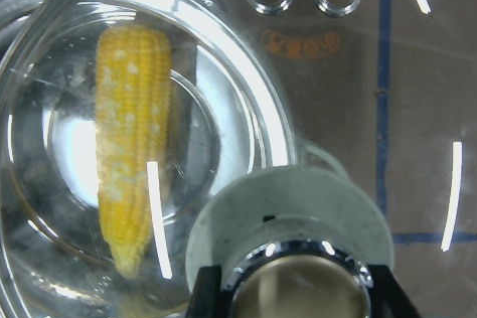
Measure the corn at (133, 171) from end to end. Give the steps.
Actual size ≈ 17.2 cm
Edges: (133, 24), (133, 277)
Size in pixels = 277 - 24 = 253 px
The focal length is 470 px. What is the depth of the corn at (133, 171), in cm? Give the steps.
Distance = focal length · actual size / size in pixels = 470 · 17.2 / 253 = 32.0 cm
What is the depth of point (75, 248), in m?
0.325
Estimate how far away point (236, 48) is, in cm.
27.0
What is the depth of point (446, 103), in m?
0.401
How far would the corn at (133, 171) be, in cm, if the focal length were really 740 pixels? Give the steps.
Distance = focal length · actual size / size in pixels = 740 · 17.2 / 253 = 50.3 cm
